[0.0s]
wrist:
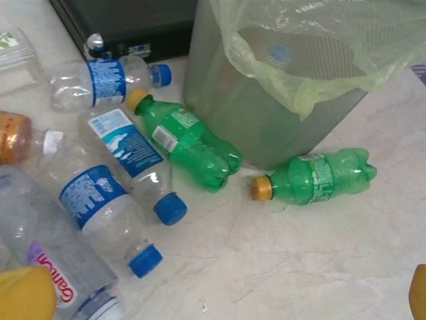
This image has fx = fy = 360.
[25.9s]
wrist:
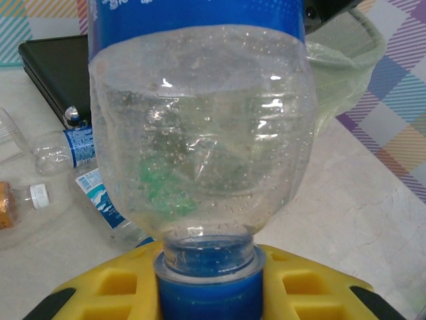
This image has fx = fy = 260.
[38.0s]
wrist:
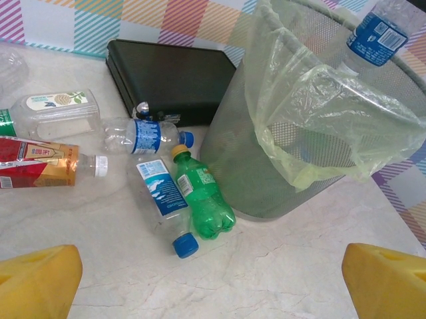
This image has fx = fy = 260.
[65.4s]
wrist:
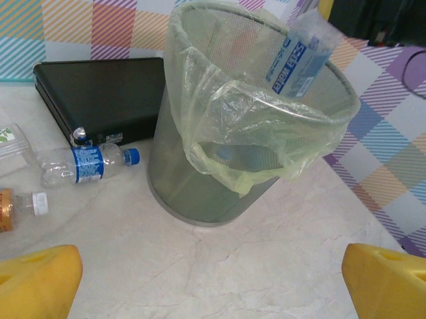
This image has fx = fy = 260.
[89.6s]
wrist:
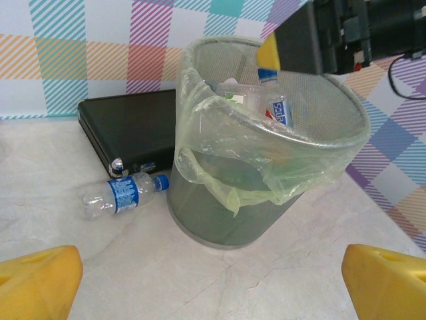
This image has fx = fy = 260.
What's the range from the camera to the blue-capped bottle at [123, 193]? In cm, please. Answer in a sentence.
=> As far as I can tell, the blue-capped bottle at [123, 193] is 43.2cm from the camera.
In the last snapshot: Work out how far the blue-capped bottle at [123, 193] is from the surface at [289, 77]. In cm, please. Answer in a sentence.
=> From the blue-capped bottle at [123, 193] to the surface at [289, 77] it is 35.0cm.
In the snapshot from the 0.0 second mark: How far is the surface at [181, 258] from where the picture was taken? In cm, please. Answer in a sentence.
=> The surface at [181, 258] sits 38.7cm from the camera.
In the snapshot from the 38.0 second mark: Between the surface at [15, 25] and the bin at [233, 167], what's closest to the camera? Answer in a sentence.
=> Of the surface at [15, 25] and the bin at [233, 167], the shallower in depth is the bin at [233, 167].
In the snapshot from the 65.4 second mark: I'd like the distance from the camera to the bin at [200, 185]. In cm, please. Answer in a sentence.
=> The distance between the lens and the bin at [200, 185] is 37.0cm.
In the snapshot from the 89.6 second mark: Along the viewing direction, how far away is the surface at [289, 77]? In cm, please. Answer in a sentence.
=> The photo places the surface at [289, 77] at a depth of 46.1cm.
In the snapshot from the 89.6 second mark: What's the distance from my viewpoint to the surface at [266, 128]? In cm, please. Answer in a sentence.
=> The surface at [266, 128] has a depth from the camera of 25.8cm.
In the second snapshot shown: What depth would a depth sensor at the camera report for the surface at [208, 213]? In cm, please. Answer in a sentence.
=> The surface at [208, 213] has a depth from the camera of 6.1cm.
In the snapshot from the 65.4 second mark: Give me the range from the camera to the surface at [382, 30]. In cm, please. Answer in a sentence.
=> The surface at [382, 30] is at a depth of 26.2cm.
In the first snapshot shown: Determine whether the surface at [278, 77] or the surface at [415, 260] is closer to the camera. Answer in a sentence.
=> Between the surface at [415, 260] and the surface at [278, 77], the nearer to the camera turns out to be the surface at [278, 77].
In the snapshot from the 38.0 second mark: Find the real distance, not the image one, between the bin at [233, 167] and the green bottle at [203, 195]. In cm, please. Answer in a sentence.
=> Going straight from the bin at [233, 167] to the green bottle at [203, 195] covers 6.1cm.
